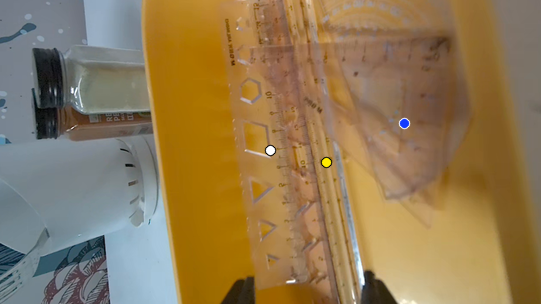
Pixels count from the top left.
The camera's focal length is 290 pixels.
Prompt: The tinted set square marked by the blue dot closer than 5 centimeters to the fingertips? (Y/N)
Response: N

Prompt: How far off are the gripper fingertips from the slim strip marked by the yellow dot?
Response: Approx. 7.2 centimeters

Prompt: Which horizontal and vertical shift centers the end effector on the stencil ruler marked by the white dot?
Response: 2.0 centimeters left, 0.0 centimeters up

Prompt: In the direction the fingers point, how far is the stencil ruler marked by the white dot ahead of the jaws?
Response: Approx. 8.6 centimeters

